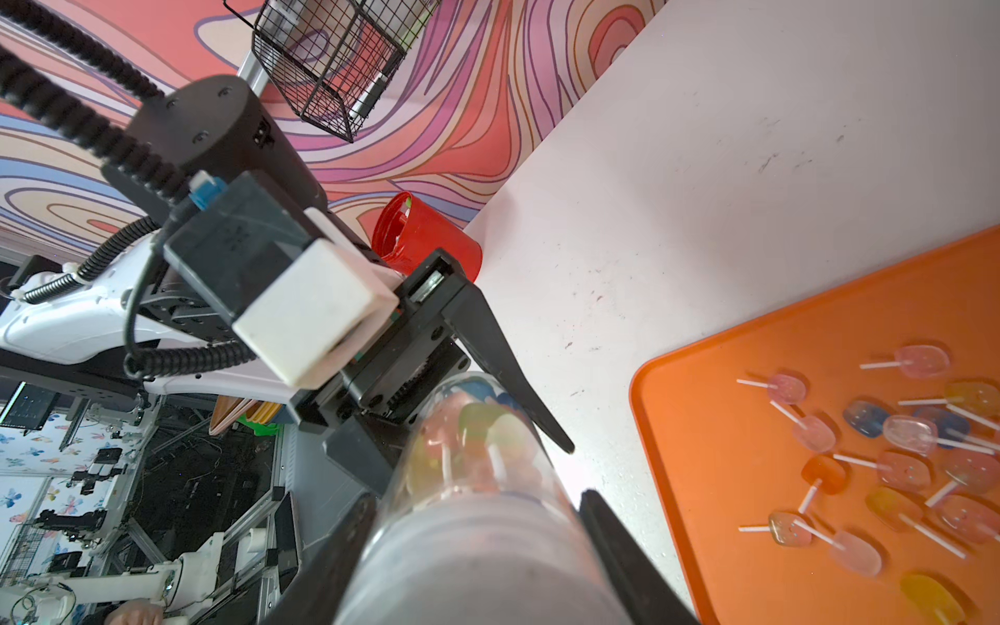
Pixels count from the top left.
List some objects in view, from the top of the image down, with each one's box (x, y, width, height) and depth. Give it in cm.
1. red cup: [372, 192, 110, 89], 51.4 cm
2. orange tray: [630, 228, 370, 397], 29.5 cm
3. lollipop: [736, 373, 71, 31], 28.2 cm
4. lollipop: [770, 400, 66, 53], 26.4 cm
5. lollipop: [843, 401, 47, 38], 24.5 cm
6. lollipop: [797, 455, 50, 59], 25.2 cm
7. lollipop: [738, 511, 73, 36], 25.6 cm
8. lollipop: [794, 520, 88, 57], 23.3 cm

